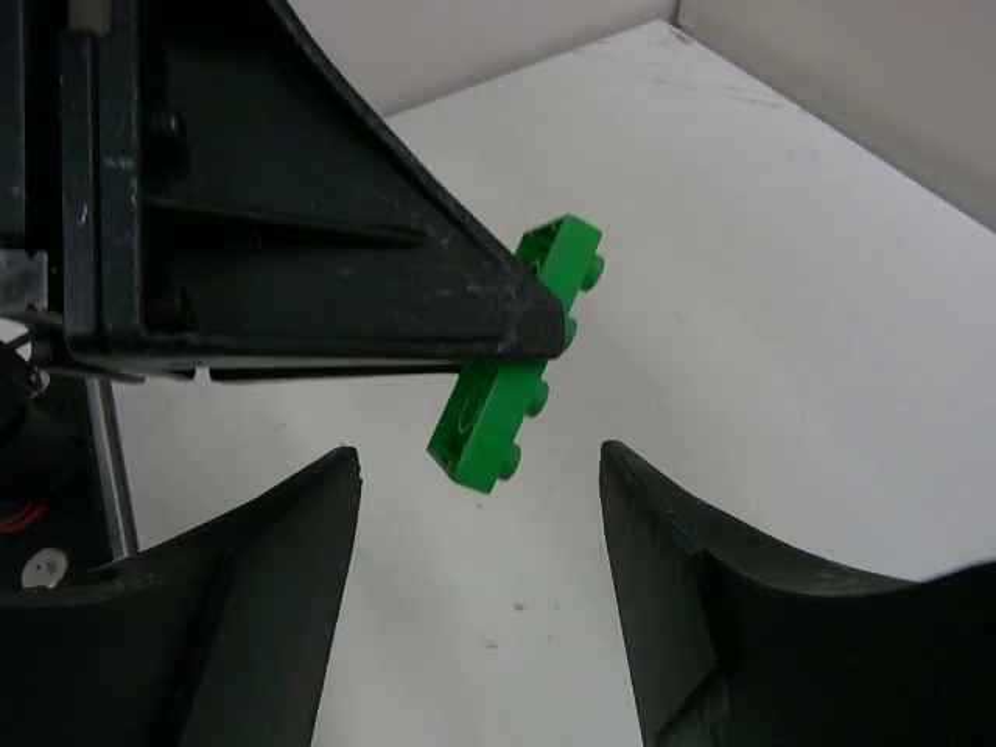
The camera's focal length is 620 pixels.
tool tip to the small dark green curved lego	0.7 inches.
